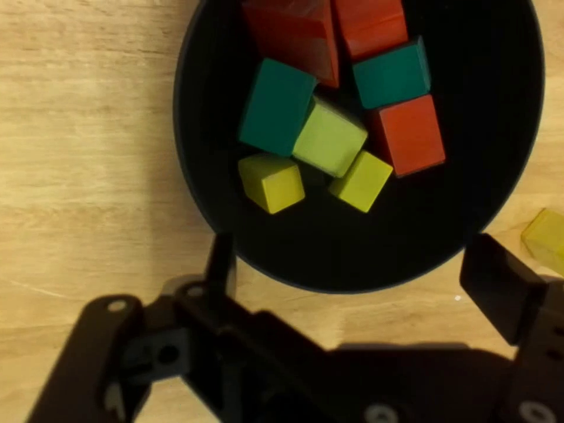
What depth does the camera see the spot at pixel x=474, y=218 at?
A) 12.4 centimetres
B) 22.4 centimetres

B

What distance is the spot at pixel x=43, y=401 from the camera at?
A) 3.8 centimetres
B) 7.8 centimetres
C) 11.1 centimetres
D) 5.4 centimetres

B

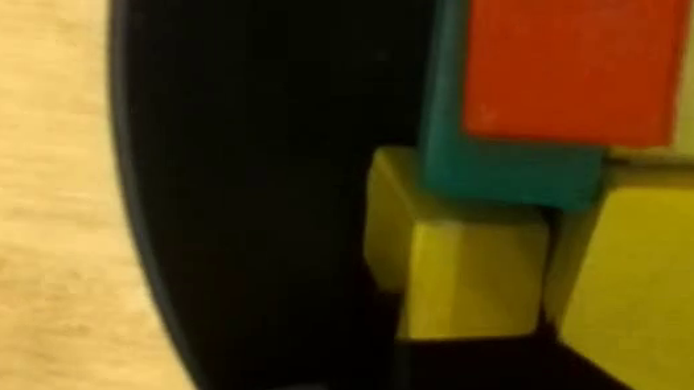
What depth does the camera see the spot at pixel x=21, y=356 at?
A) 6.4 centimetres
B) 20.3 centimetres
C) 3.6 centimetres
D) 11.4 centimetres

B

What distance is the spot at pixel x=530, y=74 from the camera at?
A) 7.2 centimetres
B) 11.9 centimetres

B

